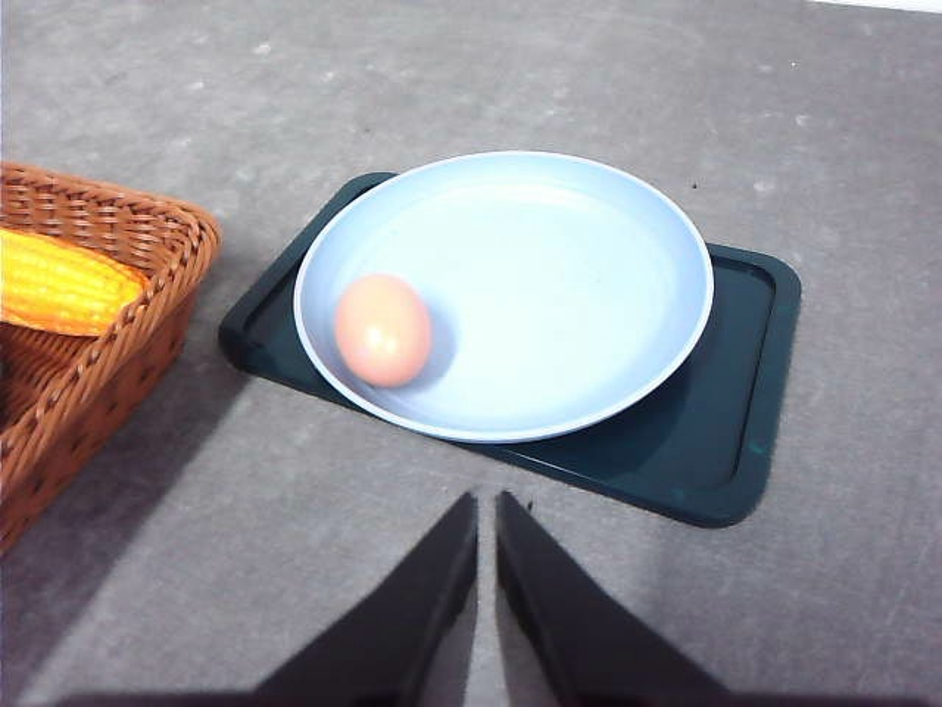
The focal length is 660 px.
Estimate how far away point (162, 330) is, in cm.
29.7
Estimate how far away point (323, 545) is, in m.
0.27
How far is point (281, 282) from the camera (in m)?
0.36
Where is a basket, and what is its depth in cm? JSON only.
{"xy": [69, 389], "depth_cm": 24.5}
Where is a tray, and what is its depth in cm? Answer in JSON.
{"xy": [685, 455], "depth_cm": 28.2}
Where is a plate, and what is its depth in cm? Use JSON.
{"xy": [561, 276], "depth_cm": 34.7}
